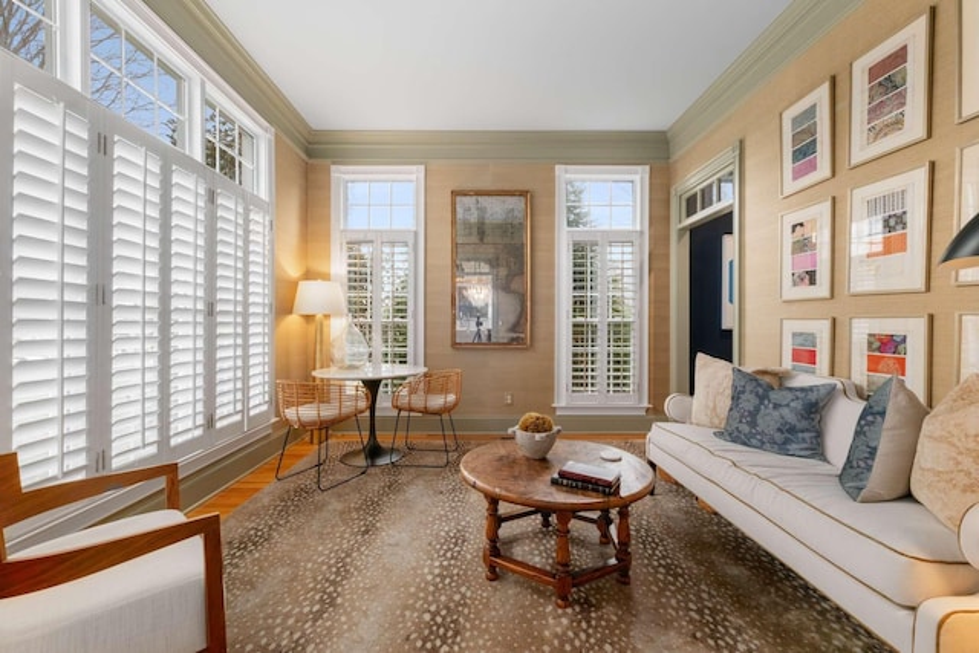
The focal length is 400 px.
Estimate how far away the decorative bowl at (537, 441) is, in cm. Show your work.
Endpoints: (508, 431), (560, 432)
True span ≈ 26.3 cm
Span in the image = √((560 - 508)² + (432 - 431)²) = 52 px
Depth = focal length · true span / span in the image = 400 · 26.3 / 52 = 202.3 cm
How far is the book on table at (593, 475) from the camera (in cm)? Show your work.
Endpoints: (559, 468), (620, 480)
True span ≈ 26.8 cm
Span in the image = √((620 - 559)² + (480 - 468)²) = 62 px
Depth = focal length · true span / span in the image = 400 · 26.8 / 62 = 172.9 cm
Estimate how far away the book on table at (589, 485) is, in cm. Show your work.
Endpoints: (550, 480), (619, 490)
True span ≈ 29.2 cm
Span in the image = √((619 - 550)² + (490 - 480)²) = 70 px
Depth = focal length · true span / span in the image = 400 · 29.2 / 70 = 166.9 cm
